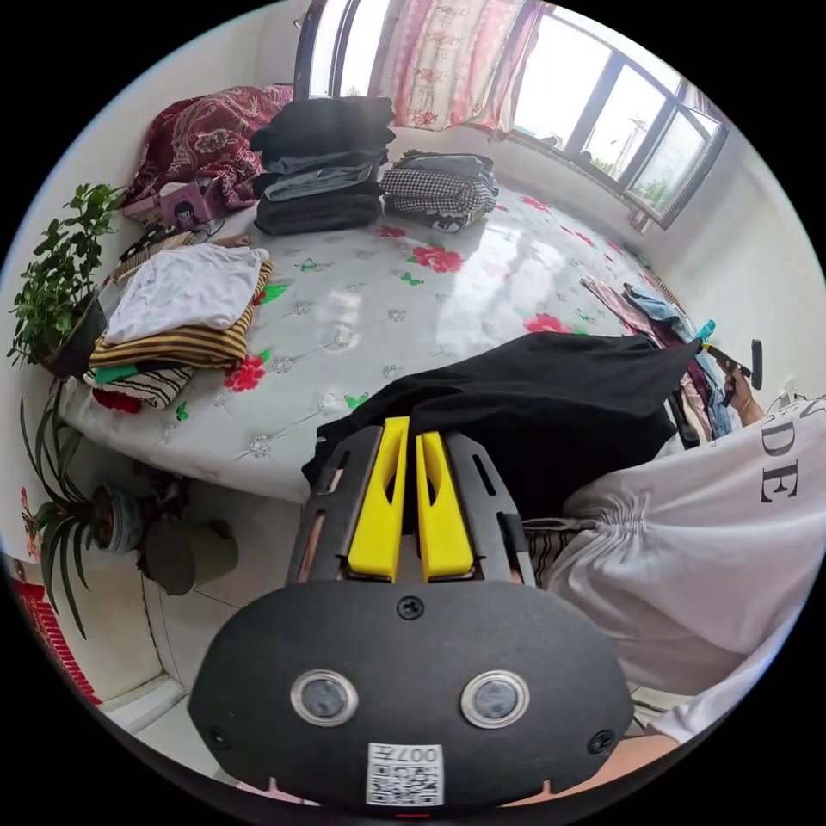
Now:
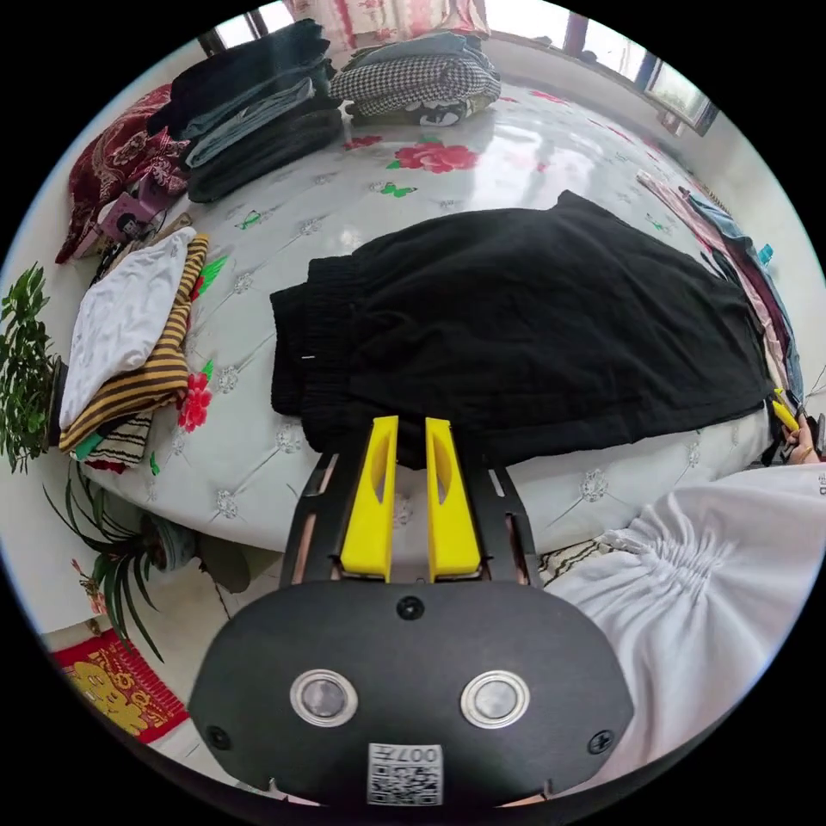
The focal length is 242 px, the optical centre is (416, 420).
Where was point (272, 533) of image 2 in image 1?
[295, 470]
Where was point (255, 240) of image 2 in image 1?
[313, 283]
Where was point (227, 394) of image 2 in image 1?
[280, 374]
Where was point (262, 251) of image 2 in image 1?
[319, 293]
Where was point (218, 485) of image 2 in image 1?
[257, 431]
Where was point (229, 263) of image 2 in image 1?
[290, 291]
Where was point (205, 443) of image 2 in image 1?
[251, 401]
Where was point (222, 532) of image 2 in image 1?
[241, 472]
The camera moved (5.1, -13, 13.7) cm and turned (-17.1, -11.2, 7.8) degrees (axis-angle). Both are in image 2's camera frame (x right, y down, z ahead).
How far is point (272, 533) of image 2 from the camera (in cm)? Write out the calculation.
Same point in image 1: (295, 470)
Lens distortion: too large to triangulate
Depth by eye ≈ 21.5 cm
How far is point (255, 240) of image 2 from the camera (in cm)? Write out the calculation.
Same point in image 1: (313, 283)
Lens distortion: too large to triangulate
Depth by eye ≈ 25.7 cm
